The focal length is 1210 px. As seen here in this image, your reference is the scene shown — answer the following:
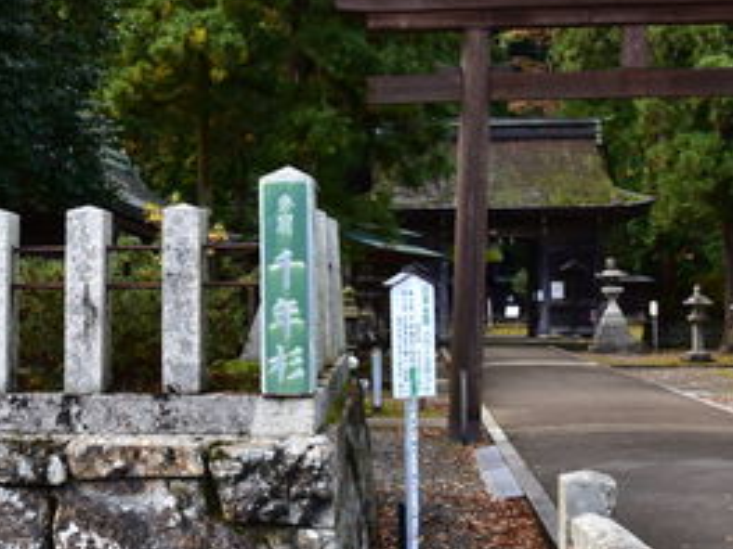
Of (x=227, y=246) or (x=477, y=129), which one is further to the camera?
(x=477, y=129)

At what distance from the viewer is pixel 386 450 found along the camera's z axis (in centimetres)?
1277

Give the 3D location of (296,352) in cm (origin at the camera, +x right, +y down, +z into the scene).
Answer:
(-32, 35, 553)

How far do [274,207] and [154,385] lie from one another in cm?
129

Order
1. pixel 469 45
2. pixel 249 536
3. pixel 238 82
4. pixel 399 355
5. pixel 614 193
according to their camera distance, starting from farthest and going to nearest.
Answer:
pixel 614 193 → pixel 238 82 → pixel 469 45 → pixel 399 355 → pixel 249 536

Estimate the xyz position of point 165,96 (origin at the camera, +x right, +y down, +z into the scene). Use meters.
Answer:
(-3.40, -3.03, 20.23)

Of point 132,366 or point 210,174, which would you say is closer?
point 132,366

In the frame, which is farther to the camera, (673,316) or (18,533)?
(673,316)

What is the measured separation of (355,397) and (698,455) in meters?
4.28

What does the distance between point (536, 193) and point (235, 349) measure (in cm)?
2648

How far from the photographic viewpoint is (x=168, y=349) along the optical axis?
222 inches

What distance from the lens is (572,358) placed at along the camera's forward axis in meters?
27.6

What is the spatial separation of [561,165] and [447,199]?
4116 millimetres

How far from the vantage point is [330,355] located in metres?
7.85

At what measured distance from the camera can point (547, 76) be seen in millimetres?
13670

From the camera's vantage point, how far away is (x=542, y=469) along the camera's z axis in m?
11.3

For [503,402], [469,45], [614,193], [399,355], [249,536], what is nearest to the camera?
[249,536]

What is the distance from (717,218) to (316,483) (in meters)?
26.2

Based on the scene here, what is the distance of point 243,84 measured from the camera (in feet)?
67.5

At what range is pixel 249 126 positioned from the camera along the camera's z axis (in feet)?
69.1

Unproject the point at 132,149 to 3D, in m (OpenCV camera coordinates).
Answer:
(-4.49, -2.40, 22.86)

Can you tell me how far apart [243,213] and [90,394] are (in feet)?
50.4

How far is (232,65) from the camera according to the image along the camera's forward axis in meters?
19.7
